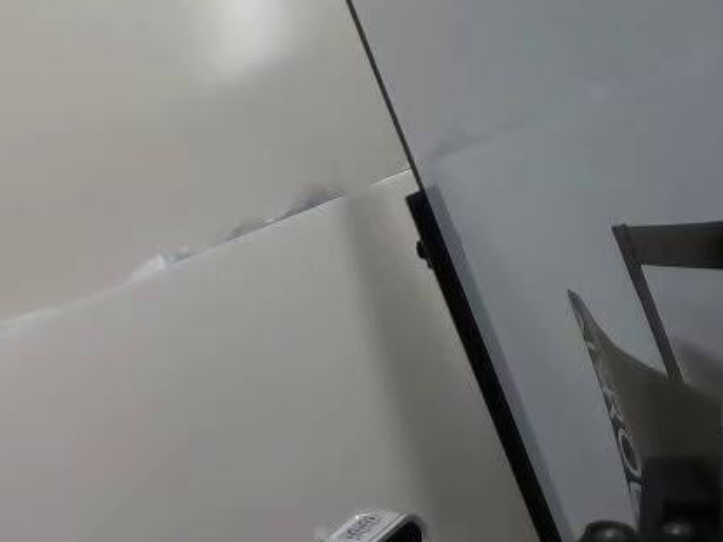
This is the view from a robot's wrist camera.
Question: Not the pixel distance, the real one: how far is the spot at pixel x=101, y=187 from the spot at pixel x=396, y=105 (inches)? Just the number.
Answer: 16.8

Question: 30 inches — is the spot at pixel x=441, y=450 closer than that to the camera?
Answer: No

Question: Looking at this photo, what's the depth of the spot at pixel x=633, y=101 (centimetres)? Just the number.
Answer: 35.3

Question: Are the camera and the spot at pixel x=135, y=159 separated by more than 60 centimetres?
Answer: Yes

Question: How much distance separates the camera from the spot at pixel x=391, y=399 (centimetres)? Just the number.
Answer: 105.7

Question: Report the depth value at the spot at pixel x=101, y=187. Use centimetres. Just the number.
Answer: 115.5

